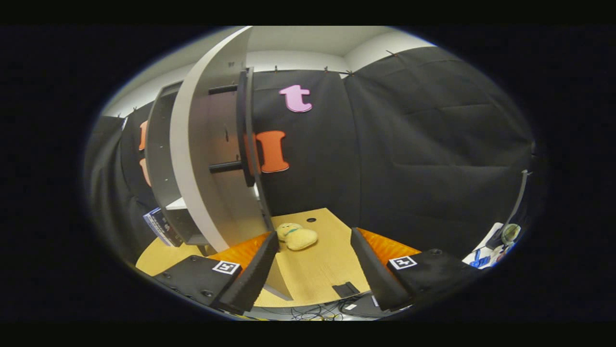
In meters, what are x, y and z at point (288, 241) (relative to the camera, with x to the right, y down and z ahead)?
(-0.092, 0.287, 0.594)

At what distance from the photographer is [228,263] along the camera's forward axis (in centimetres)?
7.6

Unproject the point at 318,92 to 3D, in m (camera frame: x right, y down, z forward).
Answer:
(0.050, -0.734, 0.997)

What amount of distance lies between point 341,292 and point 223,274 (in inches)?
16.89

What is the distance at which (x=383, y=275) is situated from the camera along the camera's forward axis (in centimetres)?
7.1

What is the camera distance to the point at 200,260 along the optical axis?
7.1cm

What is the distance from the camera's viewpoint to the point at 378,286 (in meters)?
0.07

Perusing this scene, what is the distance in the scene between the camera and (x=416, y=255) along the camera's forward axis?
7.7 centimetres

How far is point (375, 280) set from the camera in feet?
0.26

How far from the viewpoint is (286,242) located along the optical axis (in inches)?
24.05

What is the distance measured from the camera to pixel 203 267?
0.06 metres

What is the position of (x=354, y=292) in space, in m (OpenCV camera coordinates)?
(0.122, 0.368, 0.323)

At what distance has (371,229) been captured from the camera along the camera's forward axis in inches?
45.10
